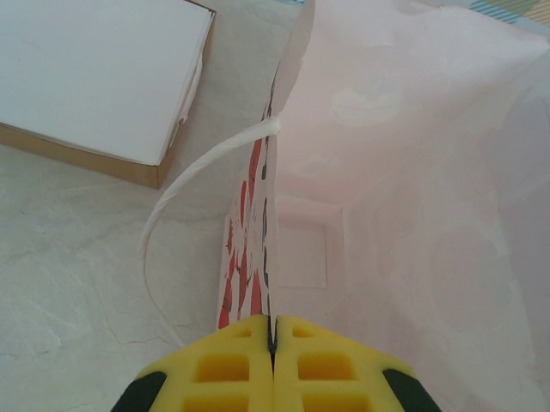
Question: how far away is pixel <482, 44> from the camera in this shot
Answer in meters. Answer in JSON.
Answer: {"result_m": 0.169}

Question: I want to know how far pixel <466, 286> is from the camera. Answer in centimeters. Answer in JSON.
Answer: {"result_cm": 20.7}

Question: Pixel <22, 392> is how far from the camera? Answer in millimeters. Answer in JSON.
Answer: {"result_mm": 277}

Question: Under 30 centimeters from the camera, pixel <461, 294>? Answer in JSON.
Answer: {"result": true}

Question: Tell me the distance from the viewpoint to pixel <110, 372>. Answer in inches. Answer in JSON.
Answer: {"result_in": 11.7}

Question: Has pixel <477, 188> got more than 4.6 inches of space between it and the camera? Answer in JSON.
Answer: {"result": true}

